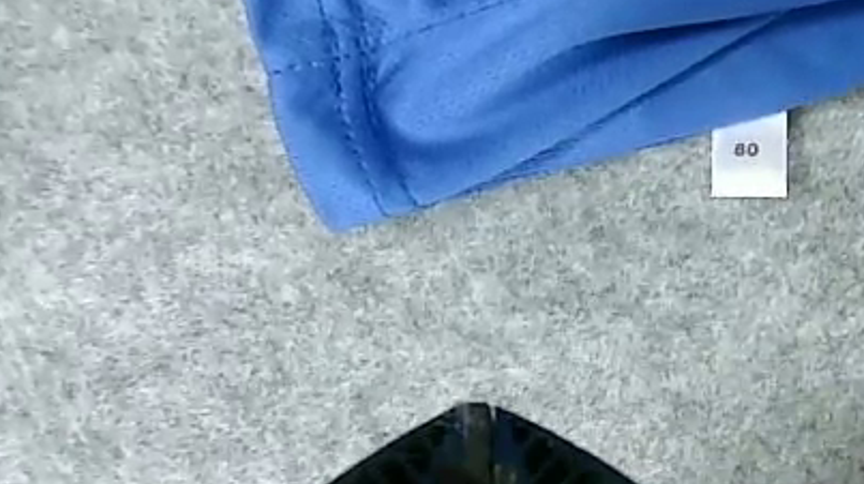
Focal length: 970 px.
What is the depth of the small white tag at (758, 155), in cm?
18.6
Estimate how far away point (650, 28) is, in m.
0.175
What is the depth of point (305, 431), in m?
0.213
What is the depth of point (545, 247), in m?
0.198
